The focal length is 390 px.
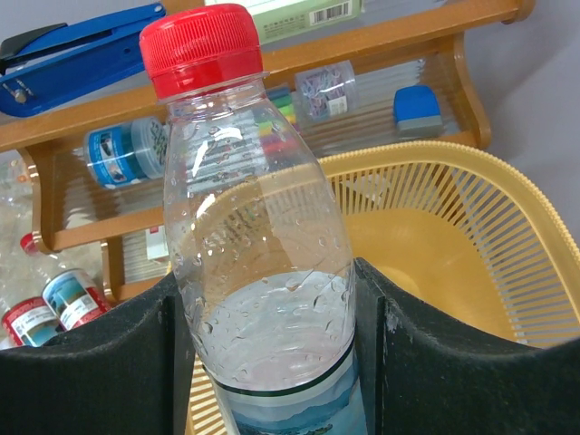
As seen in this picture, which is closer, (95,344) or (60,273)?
(95,344)

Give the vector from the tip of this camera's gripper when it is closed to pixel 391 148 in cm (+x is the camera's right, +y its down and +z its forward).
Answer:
(7.1, -6.4, 11.1)

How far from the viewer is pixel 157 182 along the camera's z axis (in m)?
0.432

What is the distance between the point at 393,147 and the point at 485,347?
20.8 centimetres

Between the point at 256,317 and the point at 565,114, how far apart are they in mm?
384

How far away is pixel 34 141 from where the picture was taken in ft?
1.024

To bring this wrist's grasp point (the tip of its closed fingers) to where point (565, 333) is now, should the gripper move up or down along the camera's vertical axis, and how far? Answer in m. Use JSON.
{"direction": "down", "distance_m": 0.055}

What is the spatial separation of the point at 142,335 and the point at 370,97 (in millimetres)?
399

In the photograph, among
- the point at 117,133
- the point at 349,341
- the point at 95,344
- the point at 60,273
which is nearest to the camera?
the point at 95,344

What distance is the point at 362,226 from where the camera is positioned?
37.5cm

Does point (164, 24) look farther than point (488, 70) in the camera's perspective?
No

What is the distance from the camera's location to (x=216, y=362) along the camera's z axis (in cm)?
10.8

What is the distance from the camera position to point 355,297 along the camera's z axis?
12.3 centimetres

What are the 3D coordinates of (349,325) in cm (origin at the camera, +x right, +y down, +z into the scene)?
(1.7, 3.2, 11.6)

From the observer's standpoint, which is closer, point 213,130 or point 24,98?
point 213,130

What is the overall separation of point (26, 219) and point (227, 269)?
627 millimetres

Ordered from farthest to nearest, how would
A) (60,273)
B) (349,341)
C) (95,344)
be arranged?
(60,273) > (349,341) > (95,344)

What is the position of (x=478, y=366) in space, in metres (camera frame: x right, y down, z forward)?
(0.024, 0.019, 0.051)

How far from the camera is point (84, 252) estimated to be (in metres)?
0.589

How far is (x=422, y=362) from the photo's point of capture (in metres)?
0.070

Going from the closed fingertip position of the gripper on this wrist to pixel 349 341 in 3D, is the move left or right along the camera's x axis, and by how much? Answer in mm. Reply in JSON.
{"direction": "right", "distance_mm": 22}

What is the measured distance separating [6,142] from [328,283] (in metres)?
0.323

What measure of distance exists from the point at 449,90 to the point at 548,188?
0.468 feet

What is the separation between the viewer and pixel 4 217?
0.601m

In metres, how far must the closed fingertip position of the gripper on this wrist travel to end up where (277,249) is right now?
0.049

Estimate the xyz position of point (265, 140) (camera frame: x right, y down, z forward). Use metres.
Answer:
(-0.006, -0.020, 0.104)

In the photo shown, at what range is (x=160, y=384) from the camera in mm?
87
